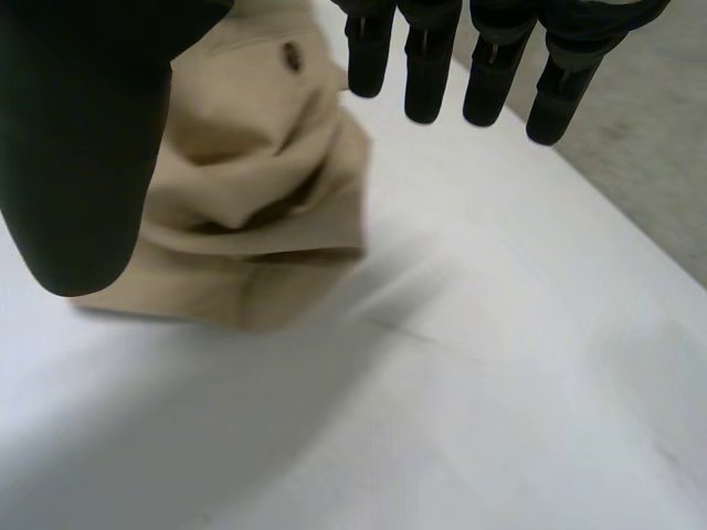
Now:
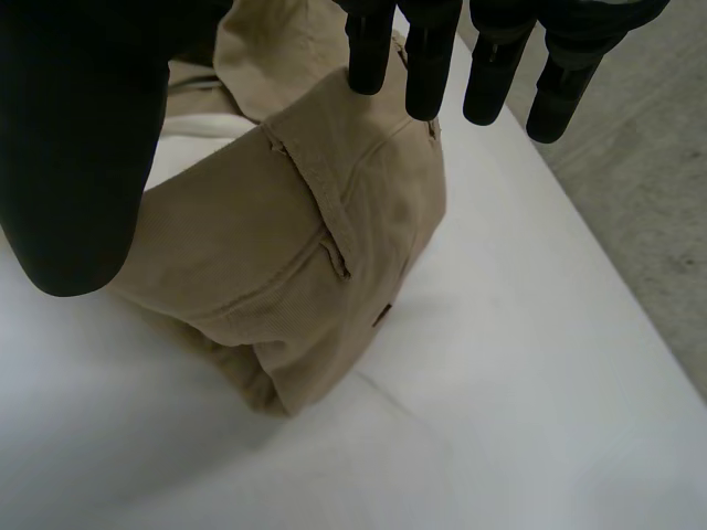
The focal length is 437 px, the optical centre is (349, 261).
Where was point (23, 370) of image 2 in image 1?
[42, 432]
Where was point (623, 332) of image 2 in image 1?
[583, 209]
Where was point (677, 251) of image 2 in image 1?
[609, 120]
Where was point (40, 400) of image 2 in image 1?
[74, 455]
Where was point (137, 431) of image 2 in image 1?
[189, 450]
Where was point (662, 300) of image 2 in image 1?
[606, 170]
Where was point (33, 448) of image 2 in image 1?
[89, 506]
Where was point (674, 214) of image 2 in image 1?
[598, 86]
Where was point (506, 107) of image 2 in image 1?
hidden
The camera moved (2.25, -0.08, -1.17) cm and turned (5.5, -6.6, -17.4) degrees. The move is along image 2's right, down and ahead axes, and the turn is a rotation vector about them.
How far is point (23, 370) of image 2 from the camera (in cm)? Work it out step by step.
In image 1: (42, 432)
Lens distortion: small
With the camera's turn undone = (42, 432) rotated by (-5.5, 6.6, 17.4) degrees = (63, 377)
Parallax in x = 63 - 23 = 40 px
Pixels from centre = 63 - 349 = -286 px
Depth = (focal length * move right - pixels from centre * move ahead) / parallax = (437 * 2.25 - (-286) * (-1.17)) / 40 = (983.25 - 334.62) / 40 = 648.63 / 40 = 16.2 cm
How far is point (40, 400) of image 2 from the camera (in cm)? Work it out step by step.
In image 1: (74, 455)
Lens distortion: small
With the camera's turn undone = (74, 455) rotated by (-5.5, 6.6, 17.4) degrees = (82, 408)
Parallax in x = 82 - 40 = 42 px
Pixels from centre = 82 - 349 = -267 px
Depth = (focal length * move right - pixels from centre * move ahead) / parallax = (437 * 2.25 - (-267) * (-1.17)) / 42 = (983.25 - 312.39) / 42 = 670.86 / 42 = 16.0 cm
